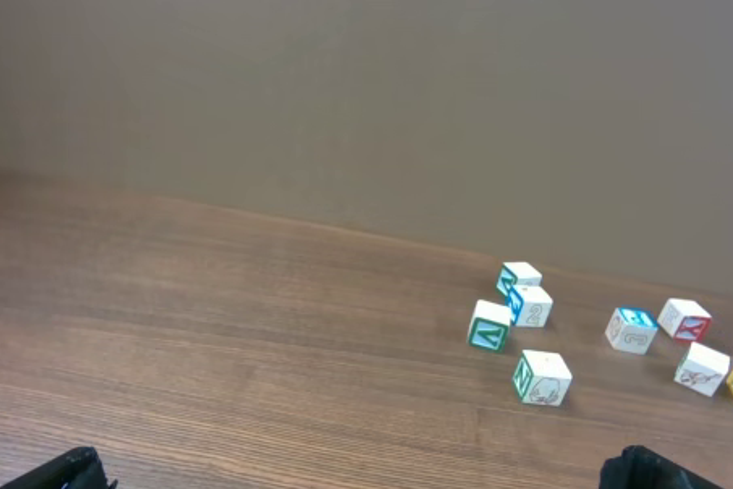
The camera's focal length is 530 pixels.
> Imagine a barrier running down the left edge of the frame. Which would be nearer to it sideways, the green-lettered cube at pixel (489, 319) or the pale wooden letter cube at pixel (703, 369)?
the green-lettered cube
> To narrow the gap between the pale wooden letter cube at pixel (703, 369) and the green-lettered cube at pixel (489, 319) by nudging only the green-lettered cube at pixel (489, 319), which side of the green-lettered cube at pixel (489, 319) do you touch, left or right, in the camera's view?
left
